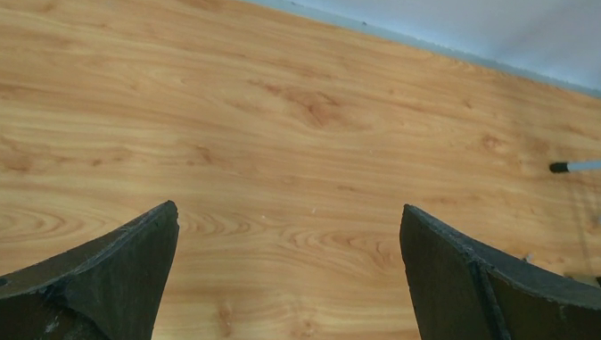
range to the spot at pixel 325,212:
48 centimeters.
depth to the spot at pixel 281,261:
44 centimeters.
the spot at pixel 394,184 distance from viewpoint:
53 centimeters.
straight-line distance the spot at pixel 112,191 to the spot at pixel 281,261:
20 centimeters.
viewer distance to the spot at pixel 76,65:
42 centimeters.
